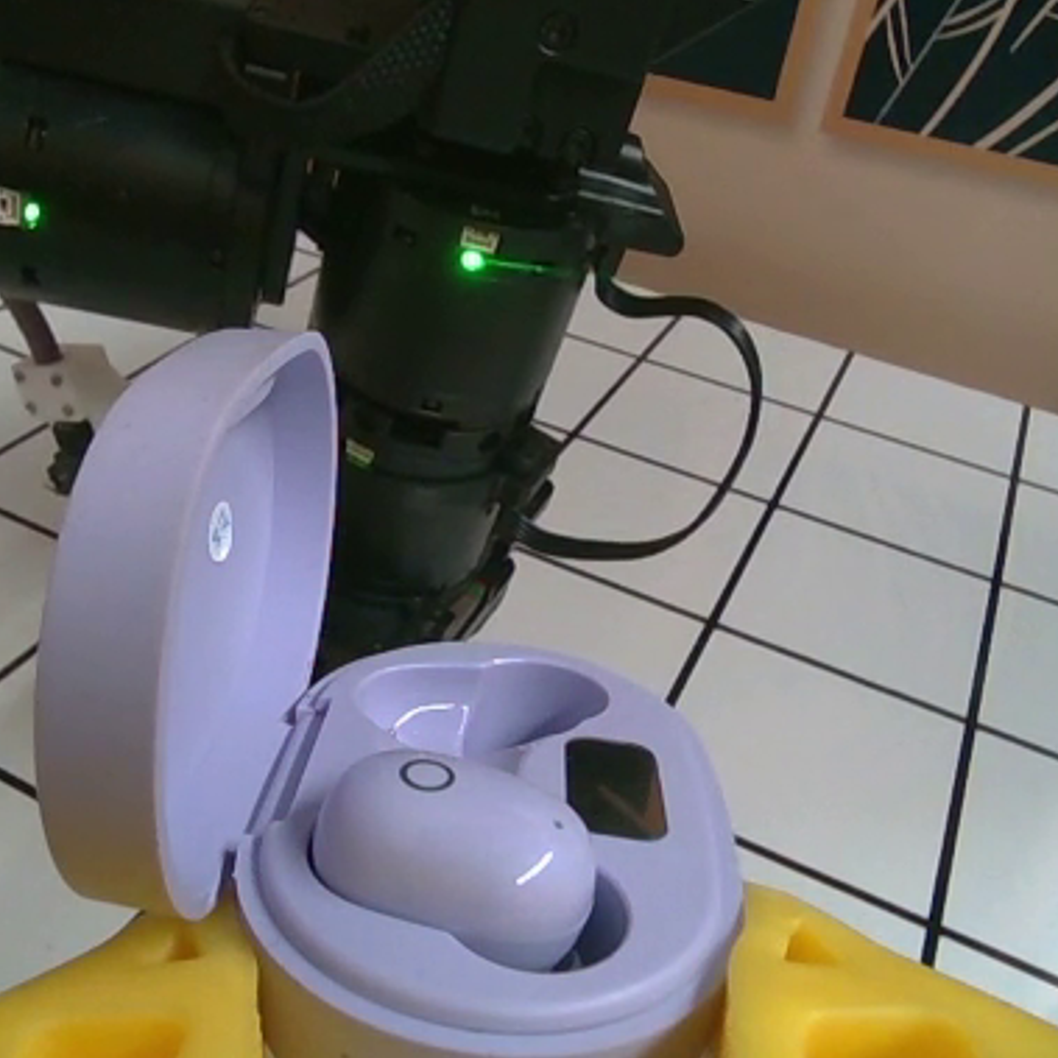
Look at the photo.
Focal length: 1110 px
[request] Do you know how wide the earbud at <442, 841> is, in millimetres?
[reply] It's about 13 millimetres across.
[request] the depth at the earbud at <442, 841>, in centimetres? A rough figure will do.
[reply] It's 8 centimetres away.
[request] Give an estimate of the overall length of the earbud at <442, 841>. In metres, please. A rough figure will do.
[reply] 0.02 metres, roughly.
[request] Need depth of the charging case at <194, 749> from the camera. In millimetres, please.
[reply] I'd estimate 90 millimetres.
